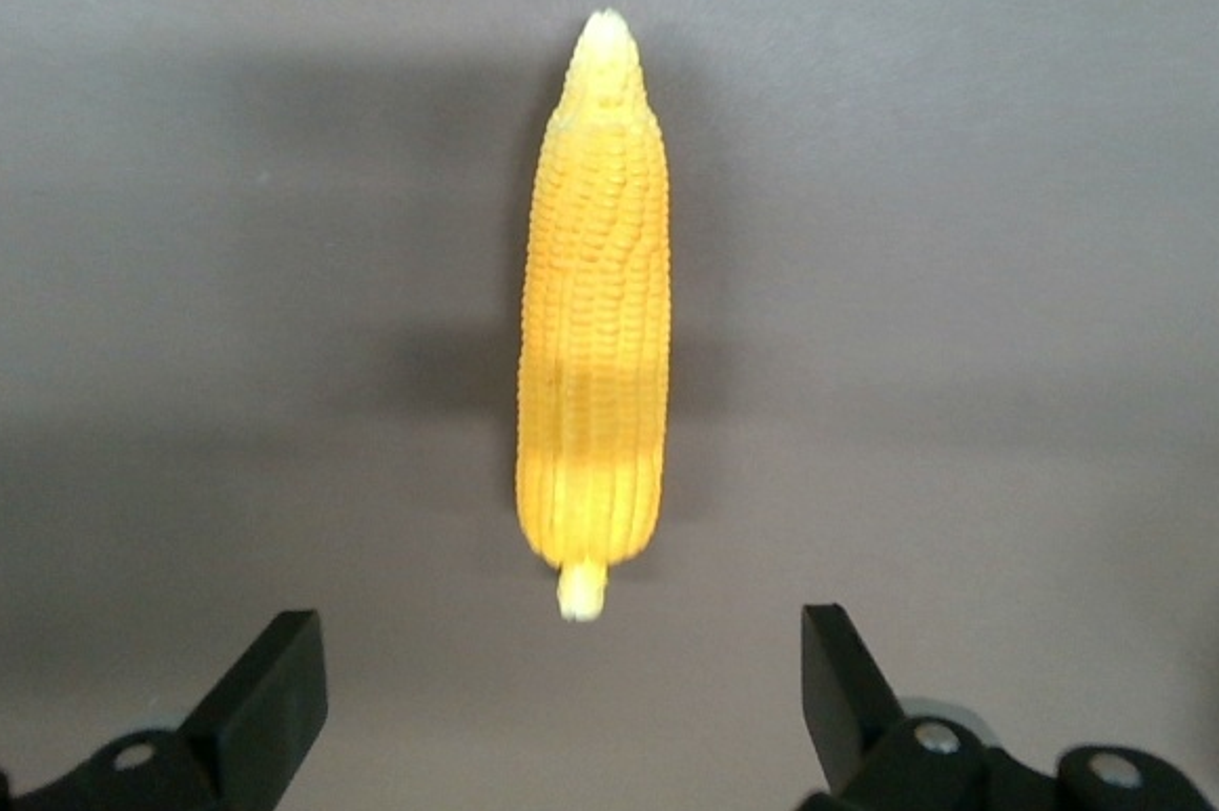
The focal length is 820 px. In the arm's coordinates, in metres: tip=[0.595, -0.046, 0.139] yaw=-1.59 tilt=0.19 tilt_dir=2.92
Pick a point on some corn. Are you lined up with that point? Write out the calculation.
Corn: at (597, 263)
Spot straight below the gripper: (593, 417)
Offset right in the picture: about 0.002 m
Offset up in the picture: about 0.049 m
Picture right, in the arm's axes = (cos(yaw), sin(yaw)) = (cos(-1.59), sin(-1.59)) = (-0.019, -1.000)
Picture up, in the arm's axes = (-sin(yaw), cos(yaw)) = (1.000, -0.019)
Move = offset right * picture right + offset up * picture up = 0.002 * (-0.019, -1.000) + 0.049 * (1.000, -0.019) = (0.049, -0.003) m
New position = tip + move = (0.595, -0.046) + (0.049, -0.003) = (0.644, -0.049) m
Length of the move = sqrt(0.049^2 + (-0.003)^2) = 0.049 m
Lined up (within 0.02 m)? 0.049 >= 0.02, so no
